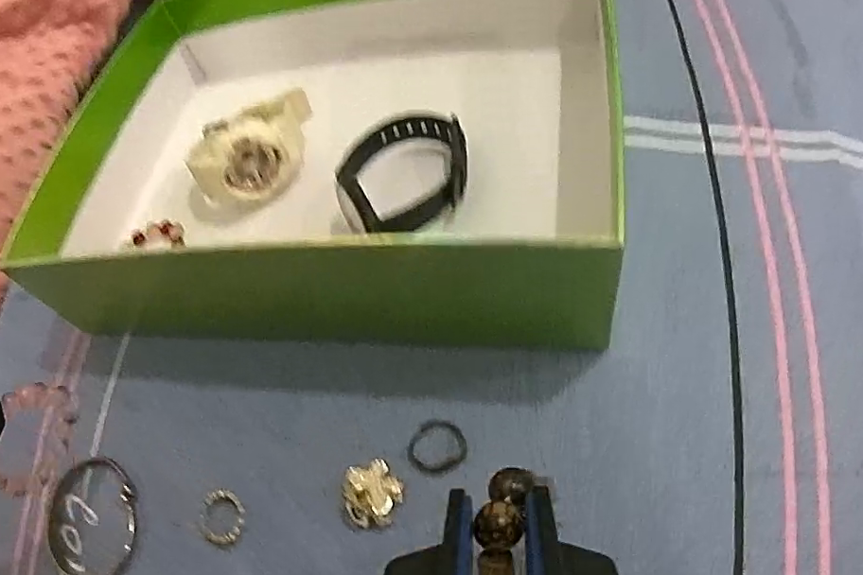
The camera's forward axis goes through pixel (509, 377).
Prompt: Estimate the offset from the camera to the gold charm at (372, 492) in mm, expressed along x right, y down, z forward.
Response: -46, 47, 199

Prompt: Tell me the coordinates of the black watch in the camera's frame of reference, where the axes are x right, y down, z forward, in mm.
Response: -48, -111, 263

